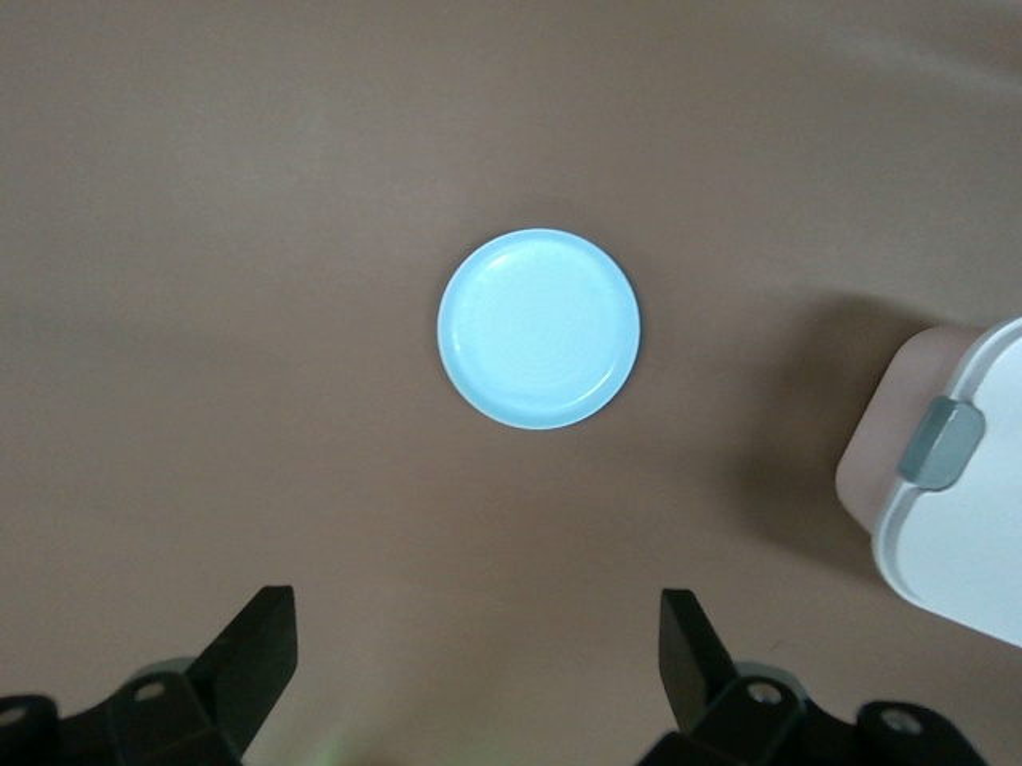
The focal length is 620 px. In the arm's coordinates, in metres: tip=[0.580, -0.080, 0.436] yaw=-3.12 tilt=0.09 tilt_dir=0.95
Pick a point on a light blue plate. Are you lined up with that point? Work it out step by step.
Light blue plate: at (537, 326)
Spot straight below the gripper: (531, 380)
Error right in the image ≈ 0.006 m
Error up in the image ≈ 0.051 m
Image right, in the arm's axes = (cos(yaw), sin(yaw)) = (cos(-3.12), sin(-3.12)) = (-1.000, -0.022)
Image up, in the arm's axes = (-sin(yaw), cos(yaw)) = (0.022, -1.000)
Move = error right × image right + error up × image up = 0.006 × (-1.000, -0.022) + 0.051 × (0.022, -1.000) = (-0.005, -0.051) m
New position = tip + move = (0.580, -0.080) + (-0.005, -0.051) = (0.575, -0.131) m
Length of the move = √((-0.005)² + (-0.051)²) = 0.051 m
Lined up (within 0.02 m)? 0.051 ≥ 0.02, so no
